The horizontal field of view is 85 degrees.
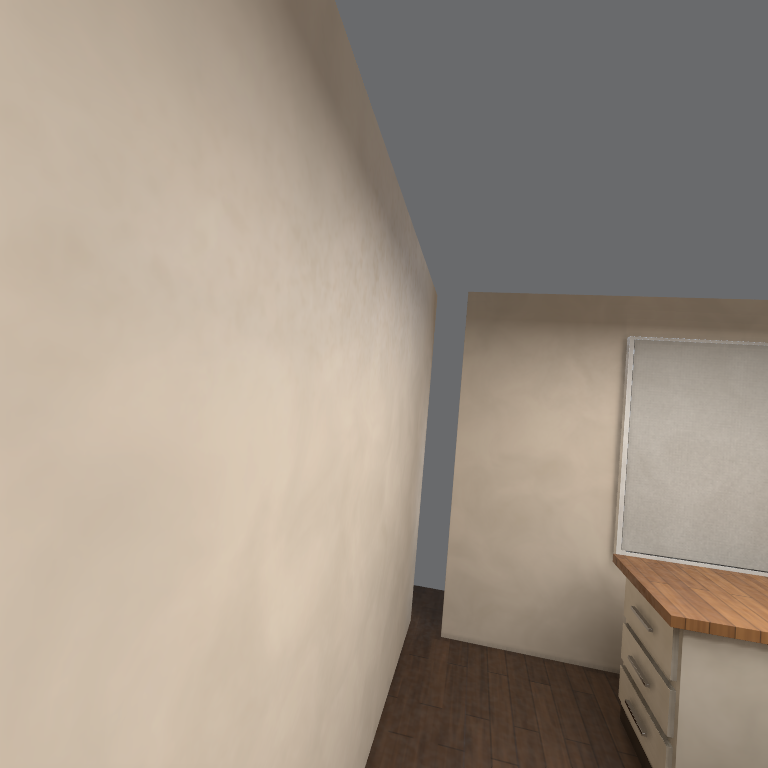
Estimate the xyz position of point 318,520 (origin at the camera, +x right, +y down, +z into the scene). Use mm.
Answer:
(-171, 357, 1095)

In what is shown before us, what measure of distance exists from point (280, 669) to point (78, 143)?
1.02 metres

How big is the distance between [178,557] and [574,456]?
2932 mm

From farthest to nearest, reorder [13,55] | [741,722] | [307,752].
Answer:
[741,722]
[307,752]
[13,55]

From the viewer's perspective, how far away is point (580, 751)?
7.084 ft

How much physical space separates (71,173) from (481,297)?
3.02 m

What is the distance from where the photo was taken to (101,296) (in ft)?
1.40

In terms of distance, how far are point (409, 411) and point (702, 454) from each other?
198.5cm

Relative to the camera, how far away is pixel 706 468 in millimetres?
2738

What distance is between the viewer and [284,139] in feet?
2.52

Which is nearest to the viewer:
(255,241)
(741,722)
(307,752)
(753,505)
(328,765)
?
(255,241)

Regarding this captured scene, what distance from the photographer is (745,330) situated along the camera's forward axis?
280.4cm

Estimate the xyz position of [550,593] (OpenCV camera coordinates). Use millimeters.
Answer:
(1180, 1484, 2970)

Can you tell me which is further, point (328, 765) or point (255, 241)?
point (328, 765)

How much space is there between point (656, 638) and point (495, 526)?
1.19 m

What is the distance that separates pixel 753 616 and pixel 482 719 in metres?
1.45

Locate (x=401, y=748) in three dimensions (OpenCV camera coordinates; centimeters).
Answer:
(8.7, 181.0, 208.1)

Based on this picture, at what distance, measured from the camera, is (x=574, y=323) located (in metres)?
3.04

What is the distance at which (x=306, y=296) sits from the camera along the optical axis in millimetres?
915

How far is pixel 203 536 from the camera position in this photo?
0.62 metres

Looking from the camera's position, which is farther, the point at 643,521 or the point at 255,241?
the point at 643,521

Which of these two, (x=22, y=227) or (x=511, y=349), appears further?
(x=511, y=349)

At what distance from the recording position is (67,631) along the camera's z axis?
41.8 cm
